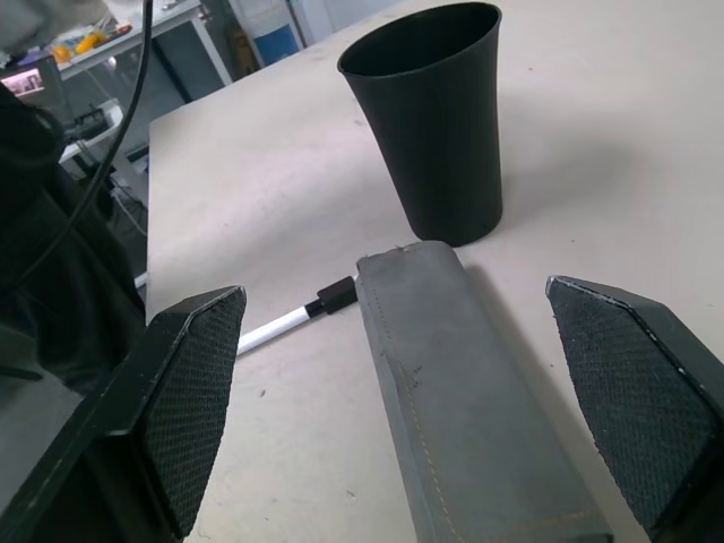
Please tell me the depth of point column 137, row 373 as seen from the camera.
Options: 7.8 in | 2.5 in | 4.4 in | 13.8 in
2.5 in
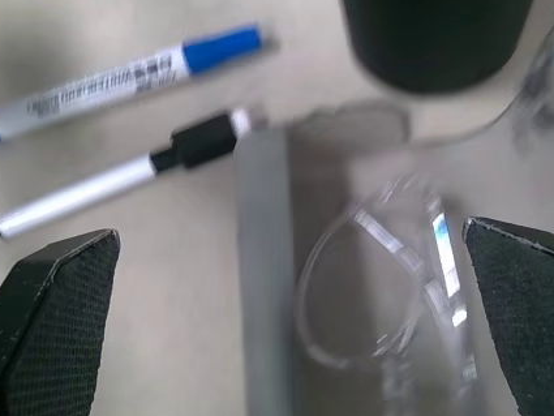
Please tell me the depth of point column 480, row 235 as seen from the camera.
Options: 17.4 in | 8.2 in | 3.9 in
3.9 in
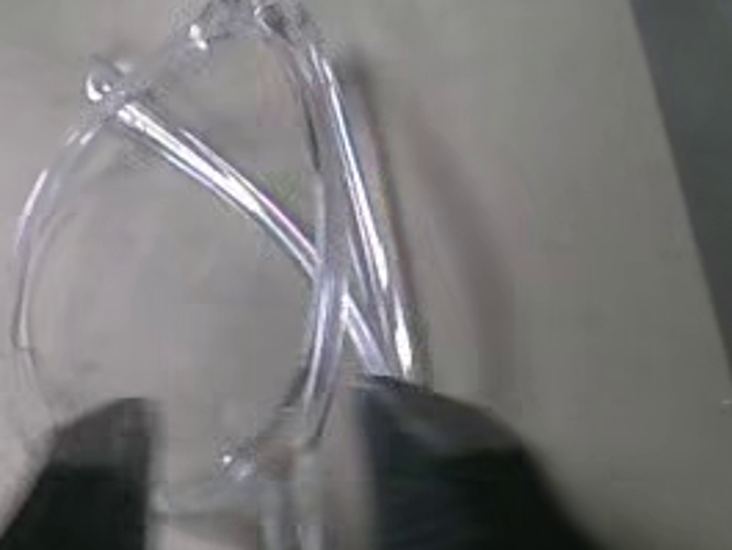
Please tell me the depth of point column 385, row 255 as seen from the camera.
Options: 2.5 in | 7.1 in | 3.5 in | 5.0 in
5.0 in
